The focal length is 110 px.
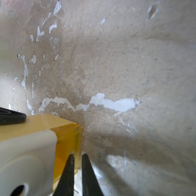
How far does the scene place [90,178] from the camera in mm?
68

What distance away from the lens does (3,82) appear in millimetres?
216

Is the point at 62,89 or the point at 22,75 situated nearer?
the point at 62,89

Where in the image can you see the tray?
(66, 140)

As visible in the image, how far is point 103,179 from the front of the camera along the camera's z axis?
10.0 cm

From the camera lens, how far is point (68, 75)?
0.121 metres

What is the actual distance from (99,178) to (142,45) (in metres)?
0.109

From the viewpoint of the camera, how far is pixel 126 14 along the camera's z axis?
3.67 inches

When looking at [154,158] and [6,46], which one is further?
[6,46]

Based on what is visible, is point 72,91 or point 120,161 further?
point 72,91

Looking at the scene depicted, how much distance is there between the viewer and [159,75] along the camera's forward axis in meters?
0.083

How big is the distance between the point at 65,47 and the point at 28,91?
0.095 metres

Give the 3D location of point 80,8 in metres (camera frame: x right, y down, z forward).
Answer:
(-0.019, -0.089, 0.115)

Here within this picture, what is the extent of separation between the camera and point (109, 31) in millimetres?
99

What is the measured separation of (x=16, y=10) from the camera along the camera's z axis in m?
0.188

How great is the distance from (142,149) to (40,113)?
0.419 feet

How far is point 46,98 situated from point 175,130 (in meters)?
0.135

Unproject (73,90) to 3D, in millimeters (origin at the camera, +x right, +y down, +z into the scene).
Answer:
(-27, -8, 118)
